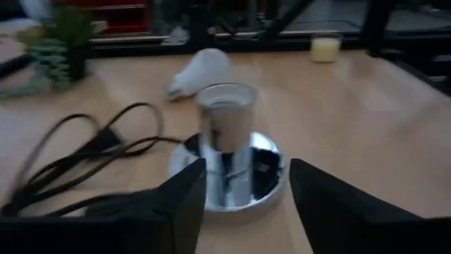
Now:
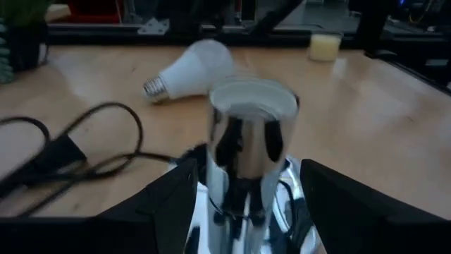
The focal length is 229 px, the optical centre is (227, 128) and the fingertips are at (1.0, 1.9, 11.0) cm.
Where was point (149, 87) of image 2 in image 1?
[167, 88]
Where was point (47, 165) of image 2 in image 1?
[97, 146]
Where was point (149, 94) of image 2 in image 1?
[168, 94]
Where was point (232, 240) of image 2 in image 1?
[225, 194]
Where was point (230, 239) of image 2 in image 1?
[223, 193]
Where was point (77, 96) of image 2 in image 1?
[116, 98]
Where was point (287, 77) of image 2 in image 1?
[289, 79]
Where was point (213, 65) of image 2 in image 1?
[218, 71]
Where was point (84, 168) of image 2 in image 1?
[122, 148]
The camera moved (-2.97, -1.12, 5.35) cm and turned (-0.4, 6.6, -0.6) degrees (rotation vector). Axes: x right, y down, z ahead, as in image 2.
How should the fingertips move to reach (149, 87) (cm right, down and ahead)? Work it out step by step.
Same point in image 1: (167, 88)
Lens distortion: small, but the parallax is too slight for a reliable depth
Estimated depth ≈ 24.2 cm
Right of the camera = (x - centre x) * depth / focal length = (149 - 227) * 24.2 / 229 = -8.2 cm
Down from the camera = (y - centre y) * depth / focal length = (87 - 128) * 24.2 / 229 = -4.3 cm
From the fingertips = (right, down, depth) - fingertips = (-8.2, -4.3, 24.2) - (1.0, 1.9, 11.0) = (-9.2, -6.2, 13.2) cm
Between the fingers? no
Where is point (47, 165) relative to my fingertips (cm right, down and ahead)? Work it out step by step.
Same point in image 1: (97, 146)
Lens distortion: small
With the camera's turn undone = (97, 146) rotated by (0.4, -6.6, 0.6) degrees = (59, 144)
Parallax in y = 144 - 165 = -21 px
Pixels from centre = 144 - 128 = 16 px
Depth = (focal length * move down - pixels from centre * move ahead) / parallax = (229 * (-1.12) - 16 * 5.35) / (-21) = (-256.48 - 85.6) / (-21) = -342.08 / (-21) = 16.3 cm
Right of the camera ≈ -13.0 cm
Down from the camera ≈ 2.7 cm
From the fingertips = (right, down, depth) - fingertips = (-13.0, 2.7, 16.3) - (1.0, 1.9, 11.0) = (-14.0, 0.8, 5.3) cm
Between the fingers? no
